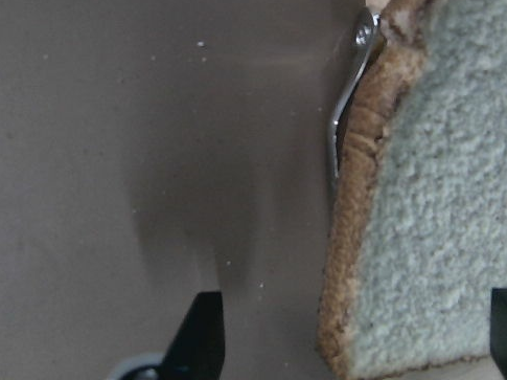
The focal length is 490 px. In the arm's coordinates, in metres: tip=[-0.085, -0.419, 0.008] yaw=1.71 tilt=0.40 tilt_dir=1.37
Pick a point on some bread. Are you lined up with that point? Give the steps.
Bread: pixel (490, 138)
Going straight down, the gripper lands at: (353, 304)
Offset right in the picture ~ 0.038 m
Offset up in the picture ~ 0.056 m
Picture right, in the arm's axes = (cos(yaw), sin(yaw)) = (cos(1.71), sin(1.71)) = (-0.139, 0.990)
Picture up, in the arm's axes = (-sin(yaw), cos(yaw)) = (-0.990, -0.139)
Move = offset right * picture right + offset up * picture up = 0.038 * (-0.139, 0.990) + 0.056 * (-0.990, -0.139) = (-0.061, 0.030) m
Goal = tip + move = (-0.085, -0.419) + (-0.061, 0.030) = (-0.146, -0.389) m
Distance to move = sqrt((-0.061)**2 + 0.030**2) = 0.068 m
Lined up (within 0.02 m)? 0.068 >= 0.02, so no
